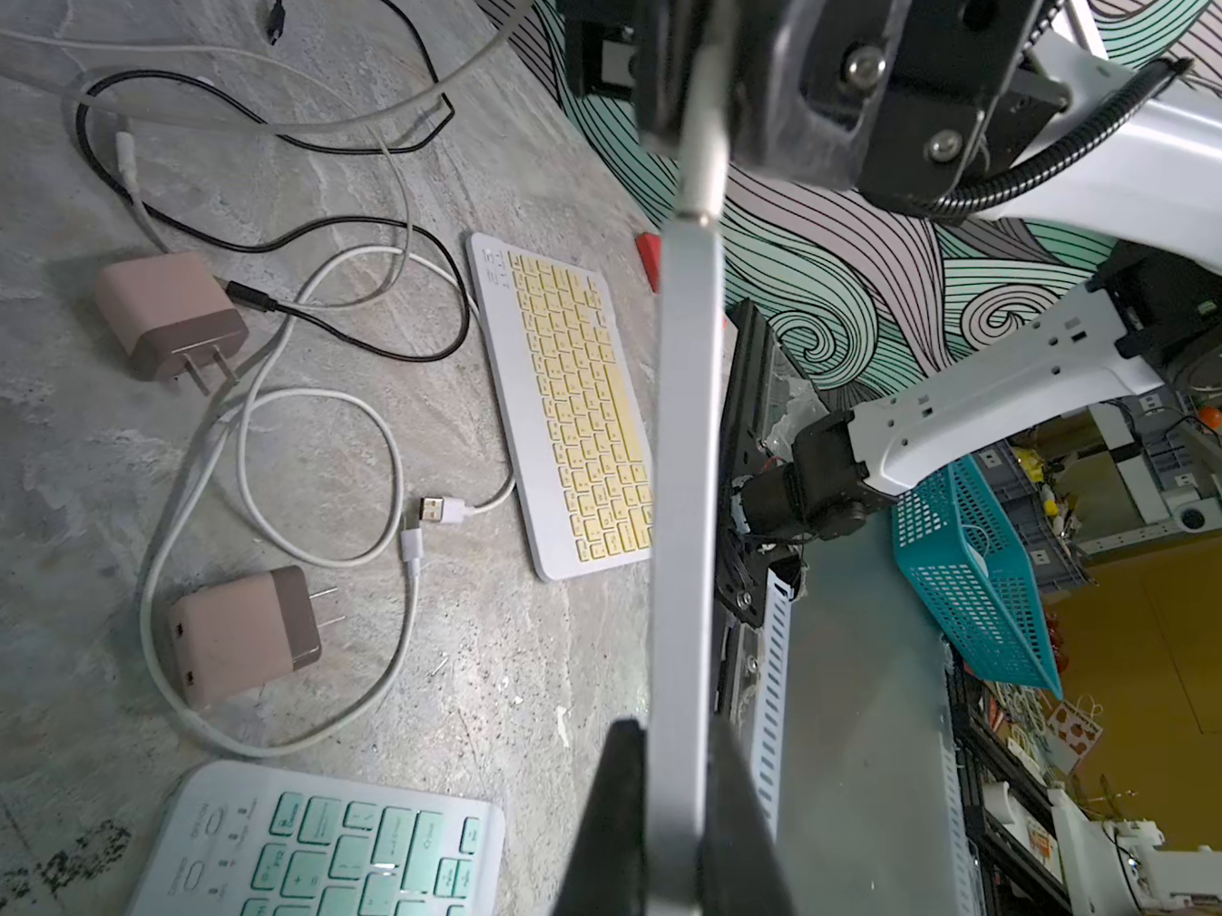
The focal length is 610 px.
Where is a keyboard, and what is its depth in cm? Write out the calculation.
Pixel: (285, 853)
Edge pixels: (154, 847), (502, 847)
Apparent span = 502 - 154 = 348 px
Real span ~ 14.6 cm
Distance = focal length * real span / apparent span = 610 * 14.6 / 348 = 25.6 cm
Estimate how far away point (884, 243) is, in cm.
72.3
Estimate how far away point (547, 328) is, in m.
0.477
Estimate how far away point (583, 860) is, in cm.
6.7
